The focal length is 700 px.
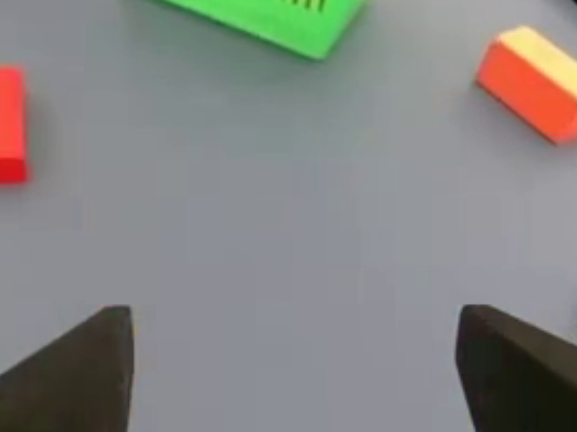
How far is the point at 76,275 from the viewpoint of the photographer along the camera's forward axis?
0.255 metres

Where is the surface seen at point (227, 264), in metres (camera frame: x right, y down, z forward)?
(-0.024, 0.019, 0.273)

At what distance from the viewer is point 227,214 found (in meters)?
0.291

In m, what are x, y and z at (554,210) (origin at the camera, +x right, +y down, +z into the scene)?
(0.123, -0.003, 0.335)

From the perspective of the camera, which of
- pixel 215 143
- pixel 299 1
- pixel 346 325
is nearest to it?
pixel 346 325

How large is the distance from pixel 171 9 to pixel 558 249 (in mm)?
236

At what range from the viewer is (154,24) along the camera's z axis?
0.373 meters

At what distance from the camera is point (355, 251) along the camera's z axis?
0.292 m

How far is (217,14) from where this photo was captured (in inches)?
14.98

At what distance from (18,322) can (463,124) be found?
9.46 inches

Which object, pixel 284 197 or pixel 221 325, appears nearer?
pixel 221 325

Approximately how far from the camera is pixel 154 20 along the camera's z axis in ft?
1.234

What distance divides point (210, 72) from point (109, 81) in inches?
2.07

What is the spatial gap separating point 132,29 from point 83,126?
8.3 centimetres

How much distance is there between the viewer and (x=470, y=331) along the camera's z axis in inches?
4.09

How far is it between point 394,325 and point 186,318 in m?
0.079

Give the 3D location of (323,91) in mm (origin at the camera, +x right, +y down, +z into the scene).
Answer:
(17, -64, 362)

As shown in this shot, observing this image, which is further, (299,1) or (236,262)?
(299,1)

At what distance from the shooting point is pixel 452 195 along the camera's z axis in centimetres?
32.7

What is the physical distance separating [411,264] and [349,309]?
0.039 m

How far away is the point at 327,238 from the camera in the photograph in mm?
294

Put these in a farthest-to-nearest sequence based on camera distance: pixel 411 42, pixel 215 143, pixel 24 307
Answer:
pixel 411 42, pixel 215 143, pixel 24 307

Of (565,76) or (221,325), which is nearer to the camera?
(221,325)
